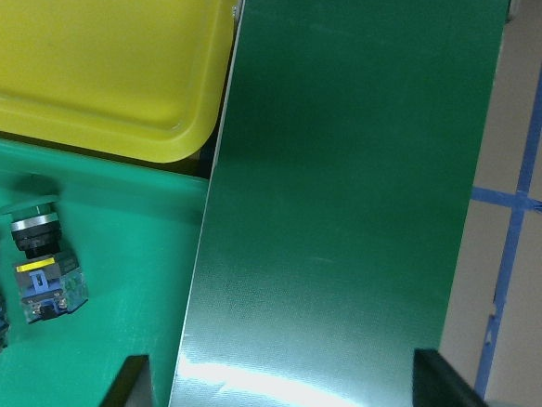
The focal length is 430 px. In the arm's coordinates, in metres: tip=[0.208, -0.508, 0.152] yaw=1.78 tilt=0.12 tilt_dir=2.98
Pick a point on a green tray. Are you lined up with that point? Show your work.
Green tray: pixel (130, 217)
Spot straight below the gripper: (261, 308)
Offset right in the picture ≈ -0.087 m
Offset up in the picture ≈ 0.052 m
Picture right, in the arm's axes = (cos(yaw), sin(yaw)) = (cos(1.78), sin(1.78)) = (-0.208, 0.978)
Picture up, in the arm's axes = (-sin(yaw), cos(yaw)) = (-0.978, -0.208)
Move = offset right × picture right + offset up × picture up = -0.087 × (-0.208, 0.978) + 0.052 × (-0.978, -0.208) = (-0.033, -0.096) m
Goal = tip + move = (0.208, -0.508) + (-0.033, -0.096) = (0.175, -0.604) m
Length of the move = √((-0.033)² + (-0.096)²) = 0.102 m
Lined up (within 0.02 m)? 0.102 ≥ 0.02, so no
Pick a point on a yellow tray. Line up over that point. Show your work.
Yellow tray: pixel (113, 69)
Spot straight below the gripper: (261, 308)
Offset right in the picture ≈ -0.096 m
Offset up in the picture ≈ 0.156 m
Picture right, in the arm's axes = (cos(yaw), sin(yaw)) = (cos(1.78), sin(1.78)) = (-0.208, 0.978)
Picture up, in the arm's axes = (-sin(yaw), cos(yaw)) = (-0.978, -0.208)
Move = offset right × picture right + offset up × picture up = -0.096 × (-0.208, 0.978) + 0.156 × (-0.978, -0.208) = (-0.133, -0.126) m
Goal = tip + move = (0.208, -0.508) + (-0.133, -0.126) = (0.075, -0.634) m
Length of the move = √((-0.133)² + (-0.126)²) = 0.183 m
Lined up before the move (within 0.02 m)? 0.183 ≥ 0.02, so no
